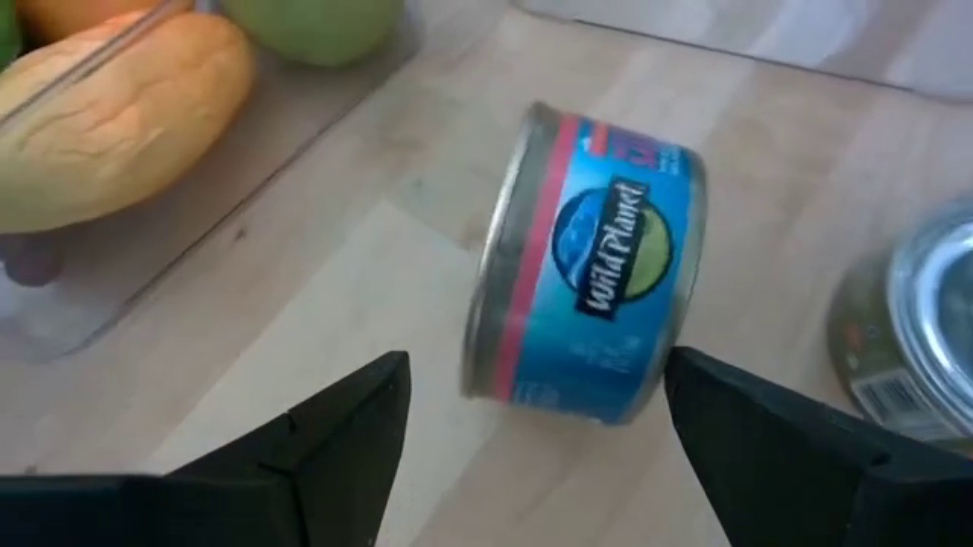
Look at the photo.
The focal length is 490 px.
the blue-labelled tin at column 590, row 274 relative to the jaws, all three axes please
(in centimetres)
right 0.9 centimetres, then up 2.3 centimetres, then back 0.6 centimetres
